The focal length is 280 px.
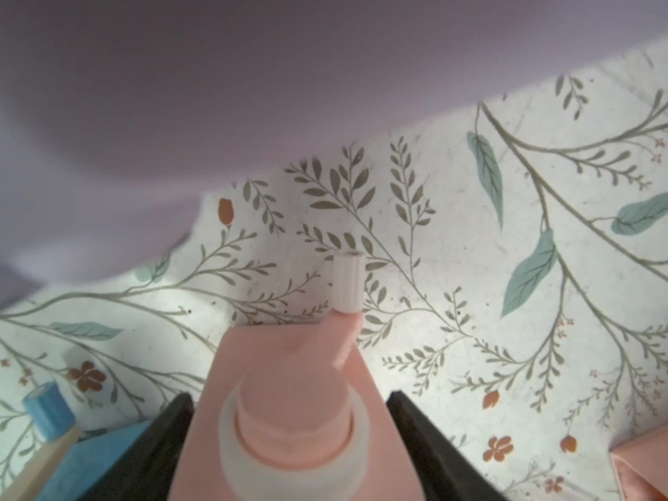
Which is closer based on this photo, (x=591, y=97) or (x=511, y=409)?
(x=591, y=97)

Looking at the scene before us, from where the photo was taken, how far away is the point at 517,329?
0.143m

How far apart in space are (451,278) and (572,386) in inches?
3.45

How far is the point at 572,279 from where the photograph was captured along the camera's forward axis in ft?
0.461

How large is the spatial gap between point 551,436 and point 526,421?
1.8 centimetres

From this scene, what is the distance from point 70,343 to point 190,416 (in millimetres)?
78

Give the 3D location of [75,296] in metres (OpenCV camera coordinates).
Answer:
(-0.108, 0.018, 0.104)

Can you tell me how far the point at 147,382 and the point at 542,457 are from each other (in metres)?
0.206

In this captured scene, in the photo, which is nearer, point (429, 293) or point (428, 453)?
point (428, 453)

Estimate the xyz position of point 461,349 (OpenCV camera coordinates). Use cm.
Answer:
(5.9, 4.4, 14.1)

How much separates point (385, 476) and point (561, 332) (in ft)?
0.409

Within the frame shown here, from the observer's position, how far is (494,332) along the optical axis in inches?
5.58

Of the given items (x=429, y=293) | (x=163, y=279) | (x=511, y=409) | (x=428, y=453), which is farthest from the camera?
(x=511, y=409)

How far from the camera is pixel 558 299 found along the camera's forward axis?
14.2cm

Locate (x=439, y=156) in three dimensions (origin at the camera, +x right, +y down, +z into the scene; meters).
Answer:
(0.041, -0.035, 0.116)

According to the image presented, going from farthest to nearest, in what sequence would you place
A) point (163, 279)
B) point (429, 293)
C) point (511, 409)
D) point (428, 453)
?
1. point (511, 409)
2. point (429, 293)
3. point (163, 279)
4. point (428, 453)

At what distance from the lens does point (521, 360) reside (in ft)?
0.486

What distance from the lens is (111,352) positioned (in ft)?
0.368

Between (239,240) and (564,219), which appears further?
(564,219)

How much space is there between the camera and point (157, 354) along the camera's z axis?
0.116 metres

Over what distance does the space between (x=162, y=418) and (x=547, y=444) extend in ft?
0.624

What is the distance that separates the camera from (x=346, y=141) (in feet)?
0.356

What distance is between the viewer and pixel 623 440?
17.0 centimetres
